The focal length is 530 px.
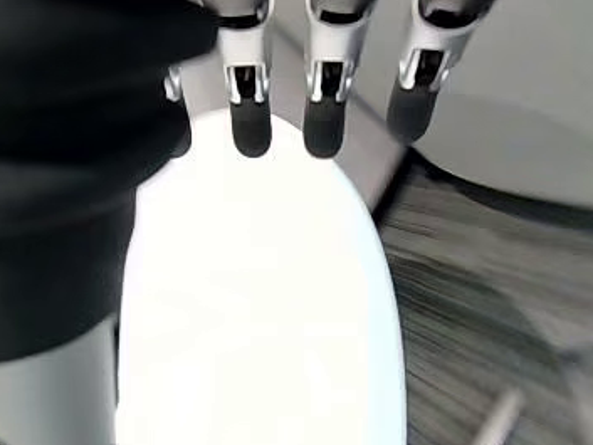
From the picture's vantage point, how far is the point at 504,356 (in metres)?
0.723

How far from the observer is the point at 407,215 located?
94.4 centimetres

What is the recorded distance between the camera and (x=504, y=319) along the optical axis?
748 mm

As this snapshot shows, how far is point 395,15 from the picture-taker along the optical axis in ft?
1.707

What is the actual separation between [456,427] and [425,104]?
2.097 feet

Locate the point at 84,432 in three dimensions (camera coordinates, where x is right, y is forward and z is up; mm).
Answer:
(-28, 67, -28)

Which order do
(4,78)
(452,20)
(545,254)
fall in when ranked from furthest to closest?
(545,254)
(452,20)
(4,78)

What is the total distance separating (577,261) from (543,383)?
16.4cm

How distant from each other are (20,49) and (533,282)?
78.3cm

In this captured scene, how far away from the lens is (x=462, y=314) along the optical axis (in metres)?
0.791

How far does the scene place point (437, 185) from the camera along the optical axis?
933 mm

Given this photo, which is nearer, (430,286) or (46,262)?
(46,262)

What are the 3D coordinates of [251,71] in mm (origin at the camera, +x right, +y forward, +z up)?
(-14, 161, 45)

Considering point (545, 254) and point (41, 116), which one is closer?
point (41, 116)

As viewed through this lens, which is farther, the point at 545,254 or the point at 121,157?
the point at 545,254

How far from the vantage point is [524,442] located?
65.7cm

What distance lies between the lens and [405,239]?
0.921 metres

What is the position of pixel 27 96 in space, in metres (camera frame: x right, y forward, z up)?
(-0.026, 0.050, 0.012)

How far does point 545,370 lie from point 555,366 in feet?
0.038

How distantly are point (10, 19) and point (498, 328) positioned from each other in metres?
0.776

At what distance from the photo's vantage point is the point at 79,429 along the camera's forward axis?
66 millimetres

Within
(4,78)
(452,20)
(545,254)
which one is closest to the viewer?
(4,78)
